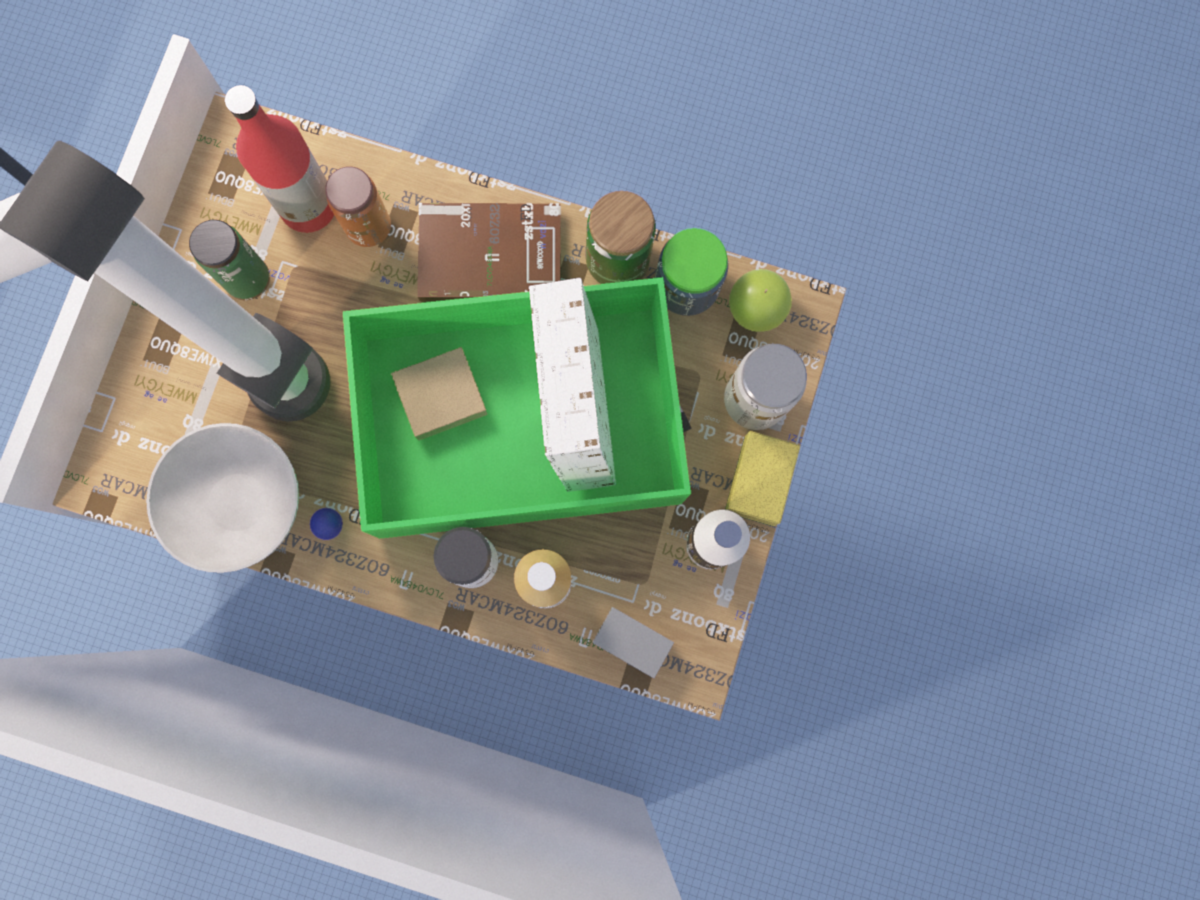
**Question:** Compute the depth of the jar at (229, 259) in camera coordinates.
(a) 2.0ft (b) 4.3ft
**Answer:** b

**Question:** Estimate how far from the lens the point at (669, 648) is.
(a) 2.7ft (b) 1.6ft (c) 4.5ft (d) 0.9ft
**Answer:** c

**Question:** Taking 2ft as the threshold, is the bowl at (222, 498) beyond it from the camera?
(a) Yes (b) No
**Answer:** a

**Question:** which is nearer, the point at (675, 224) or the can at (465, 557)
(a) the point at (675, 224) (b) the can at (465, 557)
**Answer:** b

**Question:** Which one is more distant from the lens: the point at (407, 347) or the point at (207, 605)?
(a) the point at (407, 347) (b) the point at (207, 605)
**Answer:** b

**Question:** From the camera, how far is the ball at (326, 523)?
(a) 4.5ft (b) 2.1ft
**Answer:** a

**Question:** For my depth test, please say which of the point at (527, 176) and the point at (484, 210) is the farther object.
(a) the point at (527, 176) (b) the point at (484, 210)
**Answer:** a

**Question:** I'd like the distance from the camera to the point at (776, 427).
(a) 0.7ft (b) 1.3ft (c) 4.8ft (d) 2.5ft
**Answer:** c

